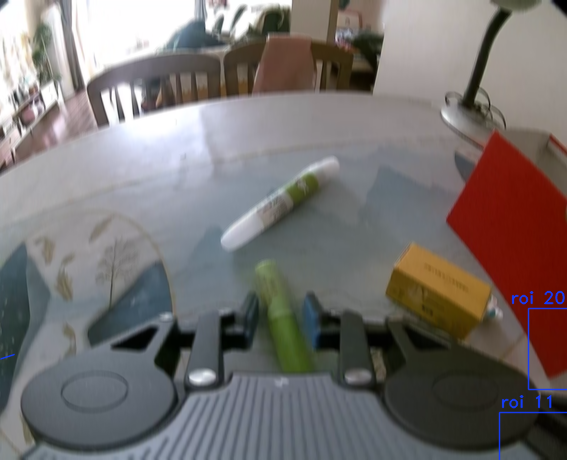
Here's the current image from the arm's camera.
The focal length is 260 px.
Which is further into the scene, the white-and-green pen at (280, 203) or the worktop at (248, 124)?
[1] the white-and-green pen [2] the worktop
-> [2]
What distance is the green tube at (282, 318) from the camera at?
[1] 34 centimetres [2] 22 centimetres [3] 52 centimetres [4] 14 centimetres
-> [4]
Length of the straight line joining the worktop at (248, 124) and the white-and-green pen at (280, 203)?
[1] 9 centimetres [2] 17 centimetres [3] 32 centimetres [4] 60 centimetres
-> [2]
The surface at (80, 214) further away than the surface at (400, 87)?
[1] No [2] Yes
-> [1]
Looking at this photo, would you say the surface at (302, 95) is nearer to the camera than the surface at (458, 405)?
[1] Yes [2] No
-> [2]
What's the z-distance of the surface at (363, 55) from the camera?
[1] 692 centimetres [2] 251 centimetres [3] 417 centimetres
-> [2]
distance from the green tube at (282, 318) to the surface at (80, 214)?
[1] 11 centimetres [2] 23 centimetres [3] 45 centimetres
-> [2]
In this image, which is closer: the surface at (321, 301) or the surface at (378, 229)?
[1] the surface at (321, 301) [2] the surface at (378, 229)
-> [1]
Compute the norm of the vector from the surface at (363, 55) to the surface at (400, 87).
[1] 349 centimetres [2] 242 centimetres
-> [2]
